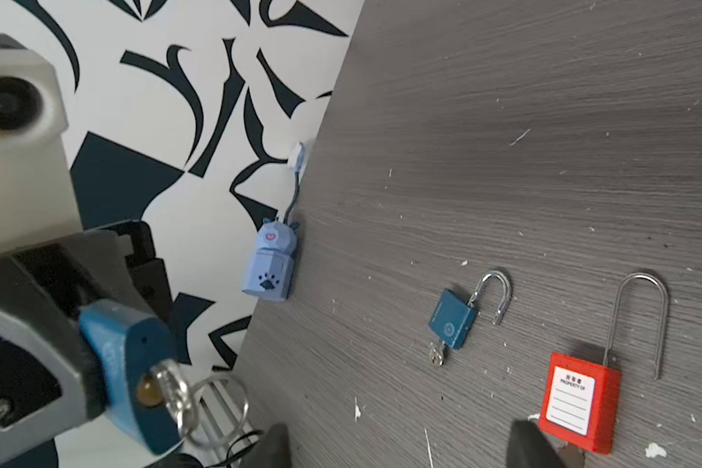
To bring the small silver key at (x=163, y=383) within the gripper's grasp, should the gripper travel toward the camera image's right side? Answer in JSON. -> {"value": "no"}
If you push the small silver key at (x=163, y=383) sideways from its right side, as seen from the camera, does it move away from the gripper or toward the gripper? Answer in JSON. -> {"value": "away from the gripper"}
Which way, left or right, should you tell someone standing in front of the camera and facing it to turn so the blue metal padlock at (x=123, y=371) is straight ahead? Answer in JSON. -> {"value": "right"}
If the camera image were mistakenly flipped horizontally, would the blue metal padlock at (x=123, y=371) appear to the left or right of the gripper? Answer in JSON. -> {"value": "right"}
